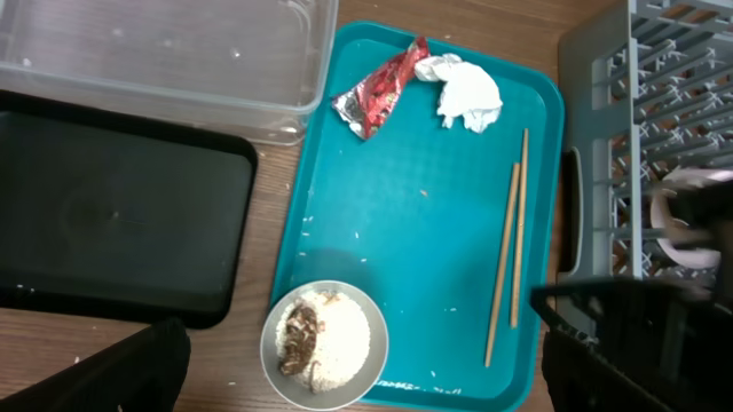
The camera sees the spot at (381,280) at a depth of 40.9 cm.
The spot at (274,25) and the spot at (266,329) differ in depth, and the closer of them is the spot at (266,329).
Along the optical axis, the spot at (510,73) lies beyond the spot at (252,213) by 7.0 cm.
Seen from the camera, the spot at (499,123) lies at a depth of 45.9 cm.
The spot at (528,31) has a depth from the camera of 48.6 cm.
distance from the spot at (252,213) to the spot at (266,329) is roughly 11.9 cm
